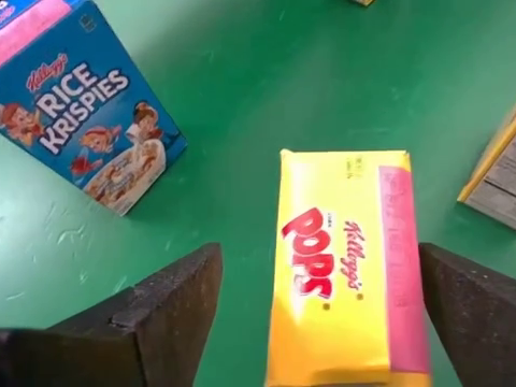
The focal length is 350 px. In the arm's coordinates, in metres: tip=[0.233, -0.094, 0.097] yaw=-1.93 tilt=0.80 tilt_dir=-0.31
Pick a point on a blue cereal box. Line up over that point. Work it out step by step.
Blue cereal box: at (40, 73)
Where the gripper would land: (320, 257)
Offset right in the picture ~ -0.124 m
Offset up in the picture ~ 0.089 m
Picture right, in the arm's axes = (cos(yaw), sin(yaw)) = (cos(-1.93), sin(-1.93)) = (-0.352, -0.936)
Picture up, in the arm's axes = (-sin(yaw), cos(yaw)) = (0.936, -0.352)
Move = offset right * picture right + offset up * picture up = -0.124 * (-0.352, -0.936) + 0.089 * (0.936, -0.352) = (0.127, 0.085) m
Target = tip + move = (0.233, -0.094) + (0.127, 0.085) = (0.360, -0.009) m
Distance to move = sqrt(0.127**2 + 0.085**2) = 0.153 m
Already lined up (within 0.02 m)? 0.153 >= 0.02, so no
